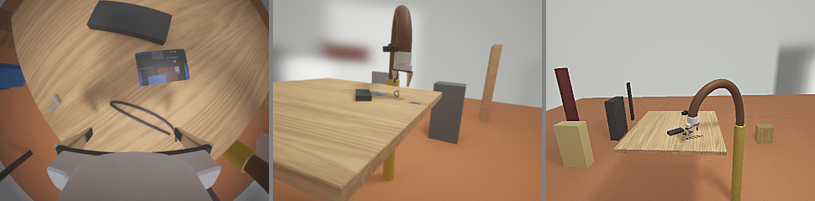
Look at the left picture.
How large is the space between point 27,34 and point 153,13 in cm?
29.6

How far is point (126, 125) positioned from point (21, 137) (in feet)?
6.533

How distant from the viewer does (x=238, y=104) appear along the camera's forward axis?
0.590ft

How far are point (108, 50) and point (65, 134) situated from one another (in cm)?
17.6

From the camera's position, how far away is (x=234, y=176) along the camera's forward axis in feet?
3.920

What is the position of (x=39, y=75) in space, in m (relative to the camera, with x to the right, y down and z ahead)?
(-0.194, -0.051, 0.167)

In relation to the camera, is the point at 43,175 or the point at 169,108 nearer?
the point at 169,108

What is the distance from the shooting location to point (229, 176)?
3.855 feet

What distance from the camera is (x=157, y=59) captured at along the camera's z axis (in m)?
0.167

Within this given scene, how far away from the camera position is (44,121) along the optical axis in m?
0.983

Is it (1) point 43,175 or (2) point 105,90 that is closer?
(2) point 105,90

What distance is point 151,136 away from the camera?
0.186 metres

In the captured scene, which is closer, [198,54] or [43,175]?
[198,54]

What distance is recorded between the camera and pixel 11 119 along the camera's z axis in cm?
98.2

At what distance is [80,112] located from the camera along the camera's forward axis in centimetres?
17.9

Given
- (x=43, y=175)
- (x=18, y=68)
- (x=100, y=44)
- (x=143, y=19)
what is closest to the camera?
(x=143, y=19)

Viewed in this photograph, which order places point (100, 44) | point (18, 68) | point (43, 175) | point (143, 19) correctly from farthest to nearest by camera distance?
1. point (43, 175)
2. point (18, 68)
3. point (100, 44)
4. point (143, 19)

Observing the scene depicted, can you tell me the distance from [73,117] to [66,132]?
3.9cm

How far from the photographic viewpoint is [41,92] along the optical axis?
6.79 inches

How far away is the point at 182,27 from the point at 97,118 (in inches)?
8.66

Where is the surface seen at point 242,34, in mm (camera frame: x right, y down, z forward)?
(279, -170, 155)

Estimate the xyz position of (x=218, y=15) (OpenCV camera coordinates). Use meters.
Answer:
(0.193, -0.197, 0.150)

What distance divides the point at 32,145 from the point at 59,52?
1.755 metres
